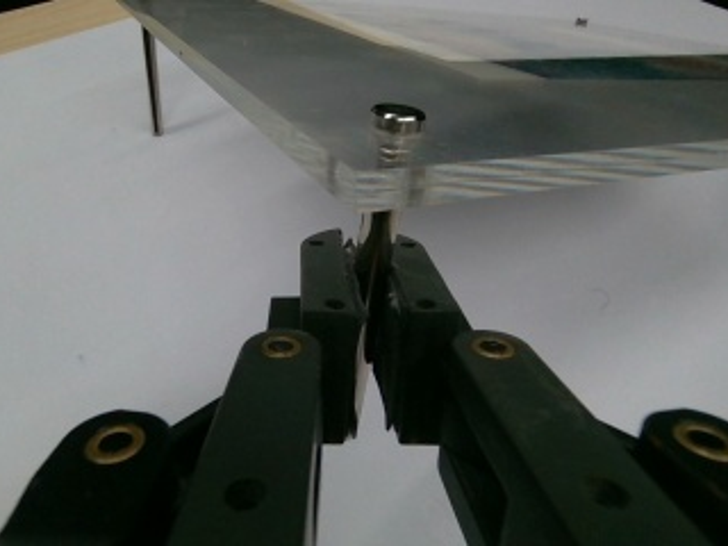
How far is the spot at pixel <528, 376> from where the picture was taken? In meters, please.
0.070 m
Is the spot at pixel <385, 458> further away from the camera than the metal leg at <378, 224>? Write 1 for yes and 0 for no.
1
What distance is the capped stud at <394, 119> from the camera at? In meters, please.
0.089 m
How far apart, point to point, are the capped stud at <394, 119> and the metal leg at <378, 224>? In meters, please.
0.019 m
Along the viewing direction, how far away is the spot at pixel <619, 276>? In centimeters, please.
23.5 cm
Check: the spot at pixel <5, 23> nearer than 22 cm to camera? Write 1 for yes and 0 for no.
0
